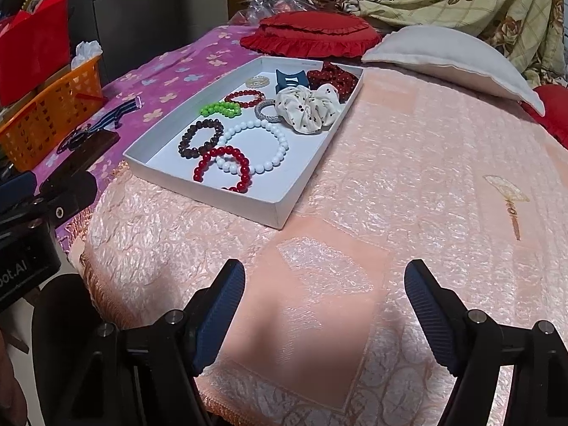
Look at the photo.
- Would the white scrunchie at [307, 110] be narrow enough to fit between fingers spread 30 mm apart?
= no
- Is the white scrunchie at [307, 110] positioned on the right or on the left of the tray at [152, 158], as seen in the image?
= right
